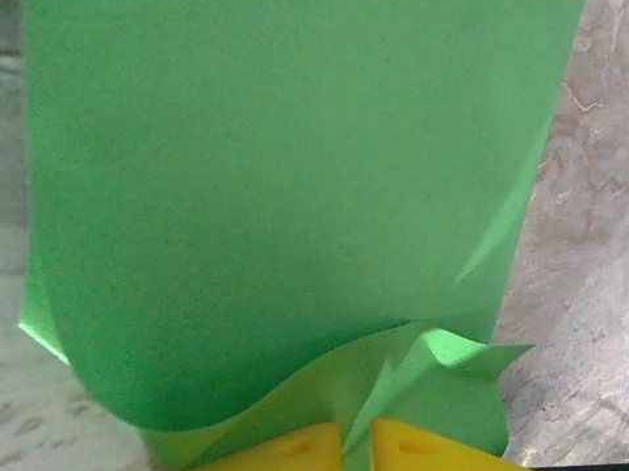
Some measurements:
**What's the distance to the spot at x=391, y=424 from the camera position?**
8.4 cm.

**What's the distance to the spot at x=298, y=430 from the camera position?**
8.3 cm.

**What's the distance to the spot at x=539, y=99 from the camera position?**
10.7 cm.

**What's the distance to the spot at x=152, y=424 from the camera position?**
6.7 cm.

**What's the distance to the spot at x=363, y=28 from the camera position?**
7.2 cm.

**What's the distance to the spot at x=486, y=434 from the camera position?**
11.5 cm.

